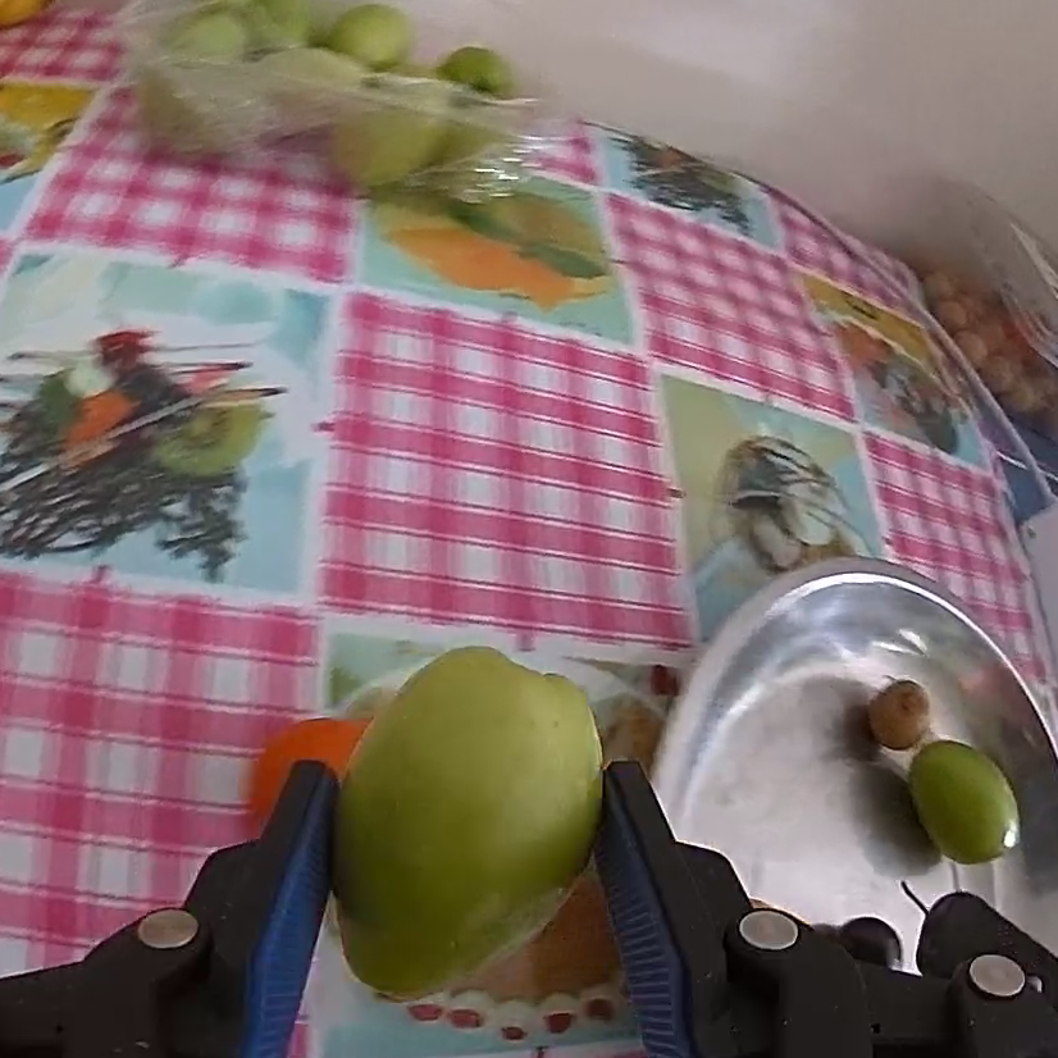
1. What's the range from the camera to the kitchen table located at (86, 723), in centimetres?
Roughly 18.2 cm.
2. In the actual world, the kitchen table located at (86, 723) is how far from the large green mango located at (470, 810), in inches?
About 4.9 in.
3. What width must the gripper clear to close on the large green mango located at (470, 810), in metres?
I'd put it at 0.037 m.
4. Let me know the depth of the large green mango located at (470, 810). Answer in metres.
It's about 0.102 m away.
